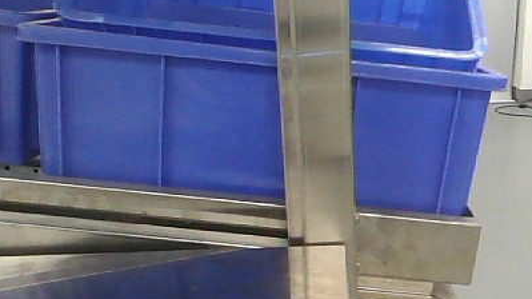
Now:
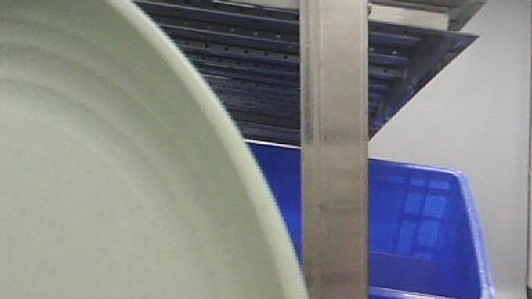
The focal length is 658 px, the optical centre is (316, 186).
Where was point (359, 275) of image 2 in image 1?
[340, 21]
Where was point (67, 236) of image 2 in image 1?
out of view
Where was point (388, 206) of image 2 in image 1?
out of view
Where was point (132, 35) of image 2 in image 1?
out of view
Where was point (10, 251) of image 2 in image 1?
out of view
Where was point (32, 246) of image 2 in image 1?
out of view
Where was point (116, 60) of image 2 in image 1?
out of view
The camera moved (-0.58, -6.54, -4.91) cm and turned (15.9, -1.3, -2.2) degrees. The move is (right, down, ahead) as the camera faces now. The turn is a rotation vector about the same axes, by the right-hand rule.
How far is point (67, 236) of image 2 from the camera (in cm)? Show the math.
Match in image 1: out of view, so can't triangulate
Estimated depth: about 15.6 cm
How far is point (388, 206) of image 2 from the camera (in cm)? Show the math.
Match in image 1: out of view, so can't triangulate
Estimated depth: about 97.3 cm
